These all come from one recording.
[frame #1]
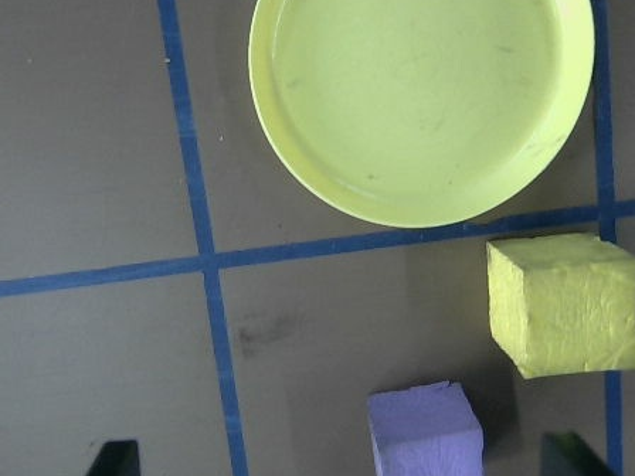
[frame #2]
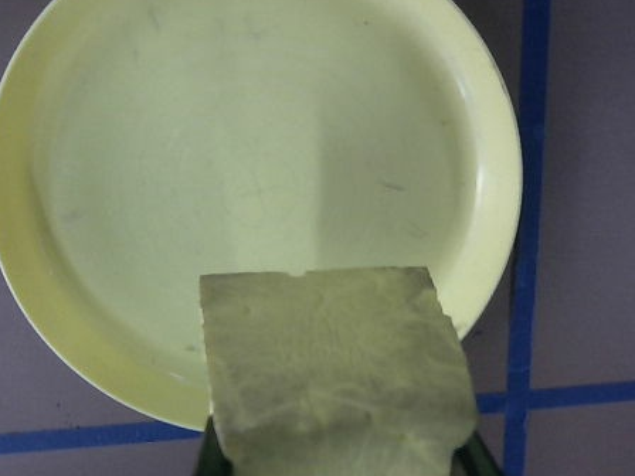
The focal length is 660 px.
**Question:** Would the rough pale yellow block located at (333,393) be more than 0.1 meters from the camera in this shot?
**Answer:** yes

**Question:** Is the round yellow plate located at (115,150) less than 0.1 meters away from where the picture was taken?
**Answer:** no

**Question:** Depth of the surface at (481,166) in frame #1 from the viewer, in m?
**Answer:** 0.379 meters

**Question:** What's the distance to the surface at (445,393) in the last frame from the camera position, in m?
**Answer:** 0.140 meters

